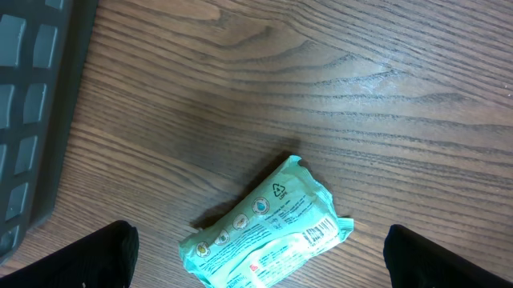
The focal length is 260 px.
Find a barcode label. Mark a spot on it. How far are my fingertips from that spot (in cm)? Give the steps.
Where the fingertips would meet: at (255, 236), depth ≈ 9.5 cm
Barcode label: at (317, 234), depth ≈ 19.7 cm
Forward = object depth - fingertip depth = 19.7 - 9.5 = 10.2 cm
Right of the fingertips ≈ 4.6 cm
Down from the fingertips ≈ 3.5 cm
Total distance = sqrt(forward^2 + right^2 + down^2) = sqrt(10.2^2 + 4.6^2 + 3.5^2) = 11.7 cm
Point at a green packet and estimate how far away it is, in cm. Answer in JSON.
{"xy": [282, 226], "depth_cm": 19.3}
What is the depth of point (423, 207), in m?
0.205
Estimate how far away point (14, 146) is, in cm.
16.0
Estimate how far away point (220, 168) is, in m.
0.216
